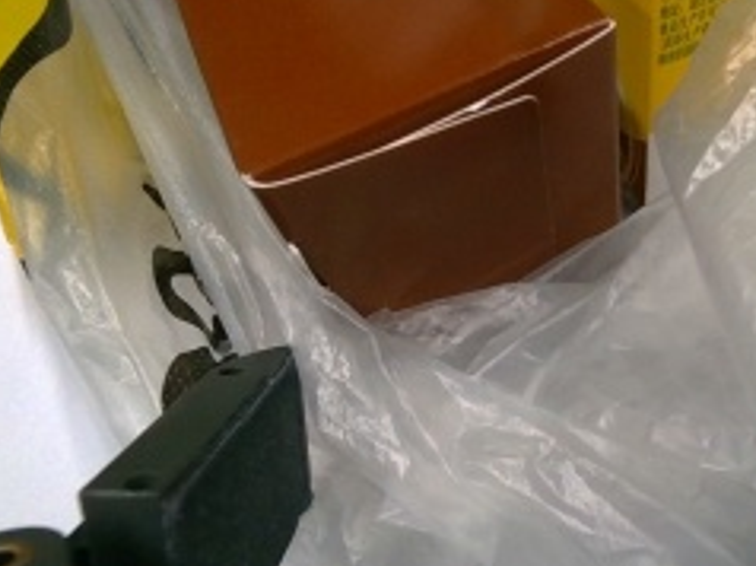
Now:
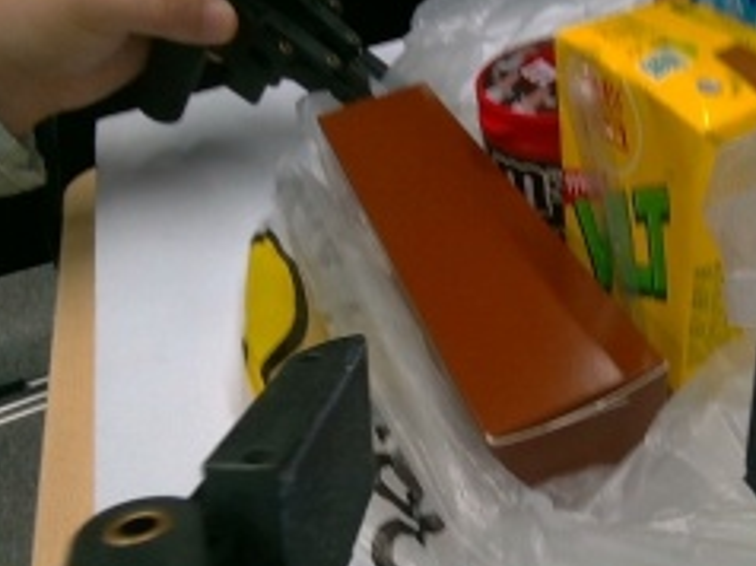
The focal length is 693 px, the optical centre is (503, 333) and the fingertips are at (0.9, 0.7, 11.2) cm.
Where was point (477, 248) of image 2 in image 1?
out of view
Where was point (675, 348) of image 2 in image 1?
[635, 19]
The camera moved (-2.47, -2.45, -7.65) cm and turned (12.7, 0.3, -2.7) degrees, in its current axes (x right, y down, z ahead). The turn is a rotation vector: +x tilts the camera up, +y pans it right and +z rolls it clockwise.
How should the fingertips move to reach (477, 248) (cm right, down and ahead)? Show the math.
In image 1: out of view, so can't triangulate
Depth ≈ 20.7 cm
Right of the camera = (x − centre x) × depth ÷ focal length = (477 − 503) × 20.7 ÷ 693 = -0.8 cm
Down from the camera = (y − centre y) × depth ÷ focal length = (248 − 333) × 20.7 ÷ 693 = -2.5 cm
From the fingertips = (right, down, depth) − fingertips = (-0.8, -2.5, 20.7) − (0.9, 0.7, 11.2) = (-1.7, -3.2, 9.5) cm
Would closing now pinch that exact spot? no
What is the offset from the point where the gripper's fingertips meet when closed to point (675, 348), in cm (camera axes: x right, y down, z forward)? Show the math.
In image 1: (635, 19)
Lens distortion: small
Corrected for the turn = (635, 19) rotated by (-12.7, -0.3, 2.7) degrees = (632, 196)
Disparity in y = 196 − 348 = -152 px
Pixels from centre = 196 − 333 = -137 px
Depth = (focal length × move down − pixels from centre × move ahead) ÷ disparity = (693 × (-2.45) − (-137) × (-7.65)) ÷ (-152) = (-1697.85 − 1048.05) ÷ (-152) = -2745.9 ÷ (-152) = 18.1 cm
Right of the camera = (x − centre x) × depth ÷ focal length = (675 − 503) × 18.1 ÷ 693 = 4.5 cm
Down from the camera = (y − centre y) × depth ÷ focal length = (348 − 333) × 18.1 ÷ 693 = 0.4 cm
From the fingertips = (right, down, depth) − fingertips = (4.5, 0.4, 18.1) − (0.9, 0.7, 11.2) = (3.6, -0.3, 6.9) cm
Would closing now pinch that exact spot? no
